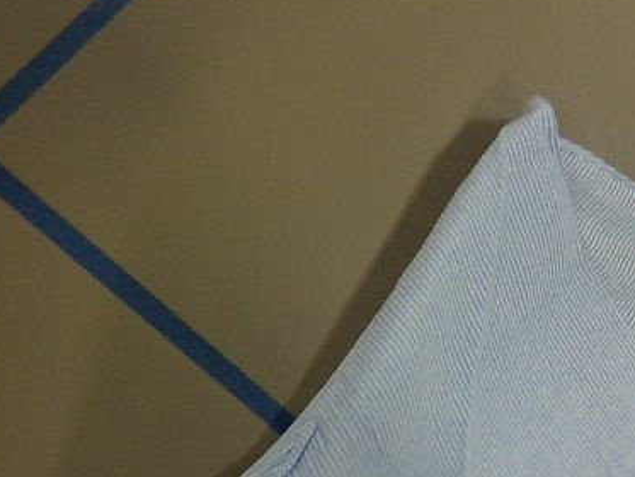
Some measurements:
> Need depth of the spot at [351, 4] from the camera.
approximately 38.1 centimeters
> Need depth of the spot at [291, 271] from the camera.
approximately 35.0 centimeters
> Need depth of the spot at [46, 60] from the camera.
approximately 32.6 centimeters
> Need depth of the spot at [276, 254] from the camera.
approximately 34.8 centimeters
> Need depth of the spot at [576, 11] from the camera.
approximately 43.0 centimeters
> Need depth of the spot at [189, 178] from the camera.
approximately 33.9 centimeters
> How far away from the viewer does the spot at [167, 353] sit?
approximately 32.3 centimeters
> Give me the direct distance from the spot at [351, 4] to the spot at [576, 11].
approximately 13.2 centimeters
